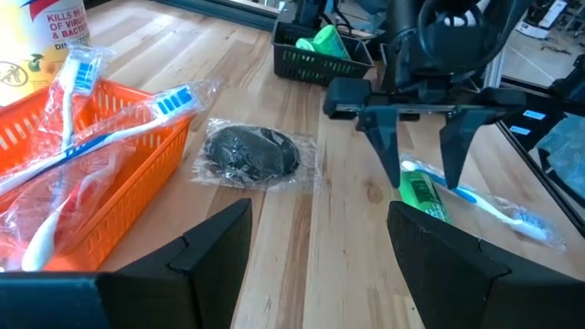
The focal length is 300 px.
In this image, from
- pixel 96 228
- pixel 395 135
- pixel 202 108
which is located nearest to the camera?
pixel 96 228

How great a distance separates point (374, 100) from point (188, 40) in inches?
14.06

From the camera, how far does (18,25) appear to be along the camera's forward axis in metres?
0.240

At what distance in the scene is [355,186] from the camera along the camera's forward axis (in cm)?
31.3

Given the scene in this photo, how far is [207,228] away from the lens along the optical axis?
0.080 meters

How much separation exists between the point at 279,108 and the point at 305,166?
0.114 m

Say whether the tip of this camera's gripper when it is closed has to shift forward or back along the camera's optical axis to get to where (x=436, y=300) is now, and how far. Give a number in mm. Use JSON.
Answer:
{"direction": "back", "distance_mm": 32}

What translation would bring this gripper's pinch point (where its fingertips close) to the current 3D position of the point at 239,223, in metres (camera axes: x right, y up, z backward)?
(-0.026, 0.002, 0.022)

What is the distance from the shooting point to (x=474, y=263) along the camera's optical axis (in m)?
0.063

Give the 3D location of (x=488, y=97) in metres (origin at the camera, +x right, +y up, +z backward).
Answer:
(0.185, 0.066, -0.279)

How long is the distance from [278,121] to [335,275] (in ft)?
0.679

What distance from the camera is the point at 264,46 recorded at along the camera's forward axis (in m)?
0.543

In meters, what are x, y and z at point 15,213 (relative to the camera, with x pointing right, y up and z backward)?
(-0.125, -0.021, -0.132)

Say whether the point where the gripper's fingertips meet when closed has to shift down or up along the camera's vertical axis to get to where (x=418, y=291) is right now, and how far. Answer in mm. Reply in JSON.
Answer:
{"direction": "down", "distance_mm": 17}

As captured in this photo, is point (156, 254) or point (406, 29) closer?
point (156, 254)

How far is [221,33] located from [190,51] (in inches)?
4.44

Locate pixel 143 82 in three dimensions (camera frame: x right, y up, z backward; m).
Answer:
(-0.190, 0.105, -0.369)

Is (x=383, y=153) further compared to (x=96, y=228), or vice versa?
(x=383, y=153)

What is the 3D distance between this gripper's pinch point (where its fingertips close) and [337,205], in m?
0.181

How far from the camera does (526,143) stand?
0.695 m

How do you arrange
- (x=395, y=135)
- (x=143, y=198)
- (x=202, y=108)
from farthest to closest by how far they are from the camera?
(x=395, y=135) > (x=202, y=108) > (x=143, y=198)

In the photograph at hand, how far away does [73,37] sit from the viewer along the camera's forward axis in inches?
10.82

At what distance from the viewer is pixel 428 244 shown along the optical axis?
8.0 centimetres

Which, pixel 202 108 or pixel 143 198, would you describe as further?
pixel 202 108

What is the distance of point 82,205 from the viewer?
0.565 ft

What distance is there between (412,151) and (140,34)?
45.0 centimetres

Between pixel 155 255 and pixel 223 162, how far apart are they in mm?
223
